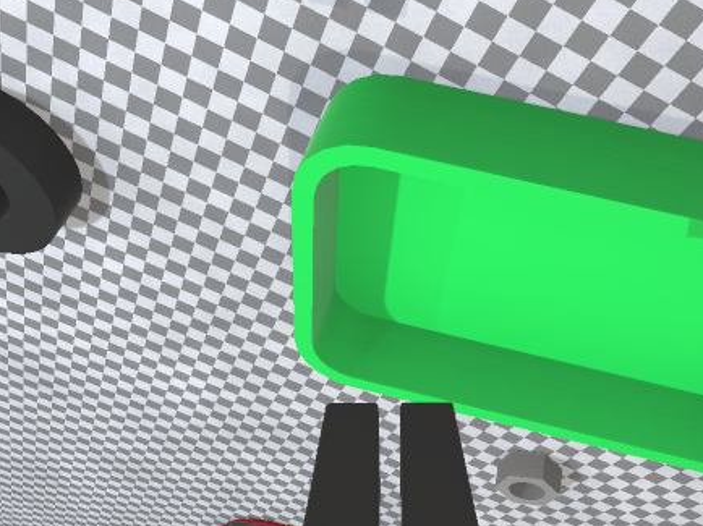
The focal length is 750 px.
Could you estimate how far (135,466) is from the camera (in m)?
0.460

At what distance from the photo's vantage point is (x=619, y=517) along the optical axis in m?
0.356

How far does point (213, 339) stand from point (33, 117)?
0.119m

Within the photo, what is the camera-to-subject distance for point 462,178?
187mm

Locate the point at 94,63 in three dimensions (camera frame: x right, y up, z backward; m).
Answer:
(-0.078, 0.060, -0.235)

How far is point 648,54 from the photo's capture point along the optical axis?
184 mm

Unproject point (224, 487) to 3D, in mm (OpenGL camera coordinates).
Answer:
(-77, -136, -451)

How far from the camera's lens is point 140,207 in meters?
0.279

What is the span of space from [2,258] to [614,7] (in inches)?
10.43

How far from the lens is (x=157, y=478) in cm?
46.5

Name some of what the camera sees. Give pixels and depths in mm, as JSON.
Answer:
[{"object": "tray", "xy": [601, 288], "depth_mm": 242}, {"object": "nut", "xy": [532, 471], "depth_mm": 325}]

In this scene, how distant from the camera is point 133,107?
0.244 metres

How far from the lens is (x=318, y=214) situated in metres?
0.218
